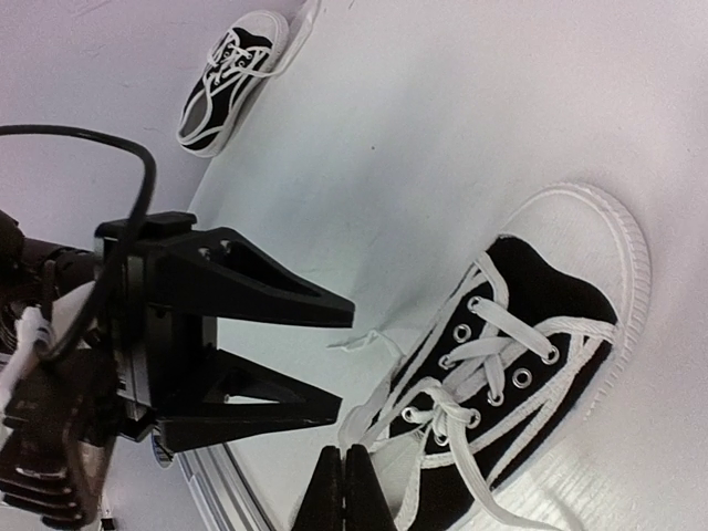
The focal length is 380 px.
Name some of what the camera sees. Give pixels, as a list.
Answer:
- white lace (403,403)

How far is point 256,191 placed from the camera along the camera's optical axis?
0.444 meters

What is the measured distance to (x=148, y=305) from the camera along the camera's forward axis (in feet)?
0.431

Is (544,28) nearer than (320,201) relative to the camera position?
Yes

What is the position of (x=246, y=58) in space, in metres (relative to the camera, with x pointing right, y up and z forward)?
(-0.141, 0.294, 0.472)

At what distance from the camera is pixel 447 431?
14.3 cm

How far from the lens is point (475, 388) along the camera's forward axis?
14.8 centimetres

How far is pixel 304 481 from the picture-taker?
0.280 m

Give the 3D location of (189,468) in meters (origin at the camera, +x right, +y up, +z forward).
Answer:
(-0.185, -0.239, 0.383)

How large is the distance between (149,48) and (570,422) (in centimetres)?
64.1

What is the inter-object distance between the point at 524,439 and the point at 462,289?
7.8 centimetres

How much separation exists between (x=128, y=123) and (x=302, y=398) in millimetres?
531

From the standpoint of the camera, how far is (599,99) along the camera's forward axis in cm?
19.1

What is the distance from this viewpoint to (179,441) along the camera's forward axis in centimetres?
14.5

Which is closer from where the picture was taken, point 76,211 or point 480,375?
point 480,375

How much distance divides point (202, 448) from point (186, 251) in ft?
1.098

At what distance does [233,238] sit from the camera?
6.77 inches

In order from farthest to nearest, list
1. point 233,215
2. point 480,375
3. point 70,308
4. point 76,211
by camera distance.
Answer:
1. point 76,211
2. point 233,215
3. point 480,375
4. point 70,308
